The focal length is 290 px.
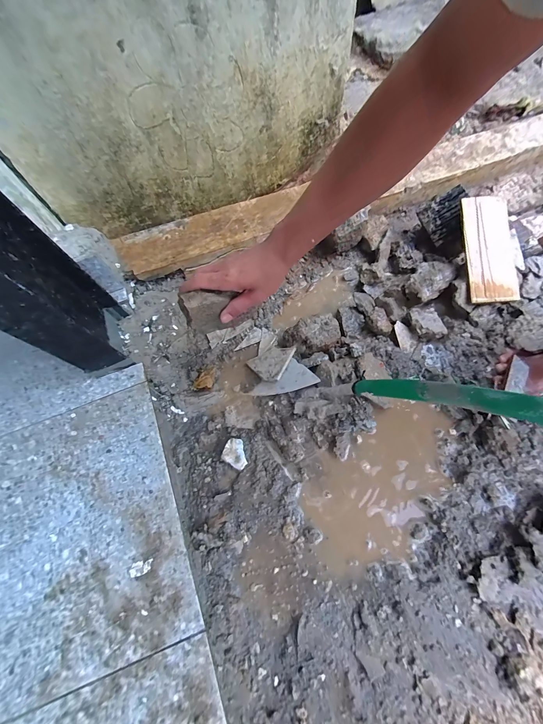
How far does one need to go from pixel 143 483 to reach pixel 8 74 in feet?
2.23

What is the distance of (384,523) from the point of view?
49.6 cm

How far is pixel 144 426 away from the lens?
0.53 meters

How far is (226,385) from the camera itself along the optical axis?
0.62 metres

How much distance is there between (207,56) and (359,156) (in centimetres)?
42.7

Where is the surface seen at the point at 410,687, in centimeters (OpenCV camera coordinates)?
(19.3, 45.0, 40.3)

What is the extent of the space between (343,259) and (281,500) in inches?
22.19

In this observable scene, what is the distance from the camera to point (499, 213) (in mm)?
622

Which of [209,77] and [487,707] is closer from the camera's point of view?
[487,707]

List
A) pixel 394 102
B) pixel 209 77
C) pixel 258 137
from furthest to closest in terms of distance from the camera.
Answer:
pixel 258 137, pixel 209 77, pixel 394 102

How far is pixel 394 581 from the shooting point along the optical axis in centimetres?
45.6

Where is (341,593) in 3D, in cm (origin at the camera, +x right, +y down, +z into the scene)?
(11.1, 36.8, 46.2)

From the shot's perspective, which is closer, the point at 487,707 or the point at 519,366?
the point at 487,707

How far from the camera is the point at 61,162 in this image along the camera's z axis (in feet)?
1.89

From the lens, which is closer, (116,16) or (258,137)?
(116,16)

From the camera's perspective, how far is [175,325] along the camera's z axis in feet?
2.16

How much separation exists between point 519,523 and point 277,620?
0.41 meters

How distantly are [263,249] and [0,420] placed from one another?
58.6cm

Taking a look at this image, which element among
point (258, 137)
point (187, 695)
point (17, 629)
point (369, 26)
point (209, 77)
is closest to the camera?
point (187, 695)

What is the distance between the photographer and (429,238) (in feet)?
2.30

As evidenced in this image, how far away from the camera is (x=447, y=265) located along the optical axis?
63.6 cm

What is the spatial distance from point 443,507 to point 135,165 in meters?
0.89

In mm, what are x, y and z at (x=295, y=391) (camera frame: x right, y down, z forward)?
(50, 61, 593)
